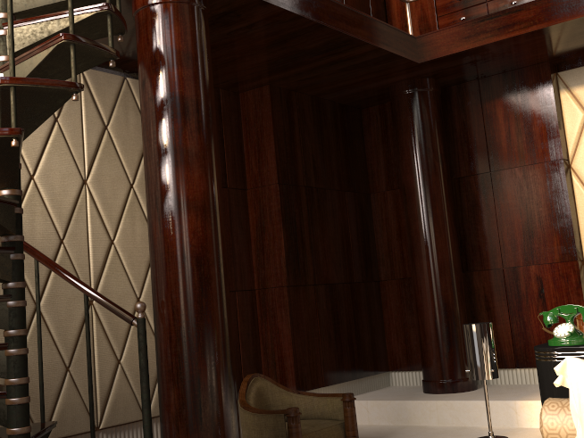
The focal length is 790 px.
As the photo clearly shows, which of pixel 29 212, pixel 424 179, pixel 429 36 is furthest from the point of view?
pixel 424 179

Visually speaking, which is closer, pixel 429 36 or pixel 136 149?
pixel 136 149

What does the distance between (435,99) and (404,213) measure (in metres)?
0.83

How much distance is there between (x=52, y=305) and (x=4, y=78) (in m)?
1.41

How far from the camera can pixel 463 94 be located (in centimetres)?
514

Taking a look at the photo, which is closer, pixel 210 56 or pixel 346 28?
pixel 210 56

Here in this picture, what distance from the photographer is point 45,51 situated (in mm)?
2681

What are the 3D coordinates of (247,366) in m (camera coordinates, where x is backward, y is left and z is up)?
(-4.61, 0.26, -0.85)

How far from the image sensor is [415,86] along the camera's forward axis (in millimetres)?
4934

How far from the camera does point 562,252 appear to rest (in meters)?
4.73

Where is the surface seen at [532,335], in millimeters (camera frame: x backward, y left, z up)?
(-4829, -1449, -702)

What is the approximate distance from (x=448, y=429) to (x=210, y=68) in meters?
2.38

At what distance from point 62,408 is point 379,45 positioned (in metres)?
2.42

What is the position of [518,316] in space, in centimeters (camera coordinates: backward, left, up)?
(-488, -138, -59)

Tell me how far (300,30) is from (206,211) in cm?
123

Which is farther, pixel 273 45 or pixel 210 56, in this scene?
pixel 273 45

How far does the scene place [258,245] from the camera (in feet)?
15.6

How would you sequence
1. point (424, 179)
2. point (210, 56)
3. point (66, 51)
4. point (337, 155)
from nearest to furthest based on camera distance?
point (66, 51), point (210, 56), point (424, 179), point (337, 155)

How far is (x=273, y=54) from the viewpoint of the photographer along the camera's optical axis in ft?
13.8

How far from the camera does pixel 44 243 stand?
11.8 ft

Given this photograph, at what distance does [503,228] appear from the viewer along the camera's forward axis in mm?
4954

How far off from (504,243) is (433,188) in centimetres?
57

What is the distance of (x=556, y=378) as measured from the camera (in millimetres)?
2613
